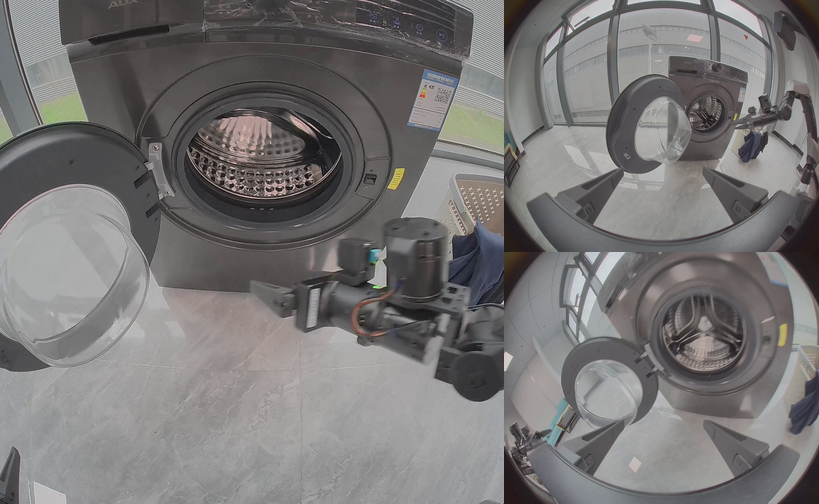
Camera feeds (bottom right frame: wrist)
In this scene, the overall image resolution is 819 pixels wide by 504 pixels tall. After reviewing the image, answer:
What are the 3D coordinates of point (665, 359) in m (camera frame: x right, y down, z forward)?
(0.016, -0.075, 0.340)

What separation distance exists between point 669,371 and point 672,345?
293mm

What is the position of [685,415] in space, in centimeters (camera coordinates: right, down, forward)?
(16.8, 26.8, 57.4)

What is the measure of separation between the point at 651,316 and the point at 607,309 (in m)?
0.197

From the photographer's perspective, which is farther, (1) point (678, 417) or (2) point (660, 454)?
(1) point (678, 417)

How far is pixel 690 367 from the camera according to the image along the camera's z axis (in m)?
0.378

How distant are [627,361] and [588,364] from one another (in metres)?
0.147

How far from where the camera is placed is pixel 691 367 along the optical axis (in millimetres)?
378

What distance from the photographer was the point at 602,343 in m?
0.240

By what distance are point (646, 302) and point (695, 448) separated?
677 millimetres

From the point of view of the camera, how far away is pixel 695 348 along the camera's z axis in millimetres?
507

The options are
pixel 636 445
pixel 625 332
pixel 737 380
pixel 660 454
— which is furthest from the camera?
pixel 636 445

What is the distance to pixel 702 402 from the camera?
1.314ft

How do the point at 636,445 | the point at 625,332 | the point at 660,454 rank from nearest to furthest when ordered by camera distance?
the point at 625,332 → the point at 660,454 → the point at 636,445

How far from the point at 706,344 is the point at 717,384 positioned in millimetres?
311

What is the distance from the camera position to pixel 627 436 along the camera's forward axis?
64.5cm

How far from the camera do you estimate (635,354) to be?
296 millimetres

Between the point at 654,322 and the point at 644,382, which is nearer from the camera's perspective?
the point at 654,322

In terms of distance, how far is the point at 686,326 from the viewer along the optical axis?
0.449 m

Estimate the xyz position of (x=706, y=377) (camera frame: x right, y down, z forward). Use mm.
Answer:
(178, 0, 320)

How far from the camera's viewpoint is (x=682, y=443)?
0.431 m

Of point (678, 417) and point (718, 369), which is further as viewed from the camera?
point (678, 417)

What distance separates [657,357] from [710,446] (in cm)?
53.2
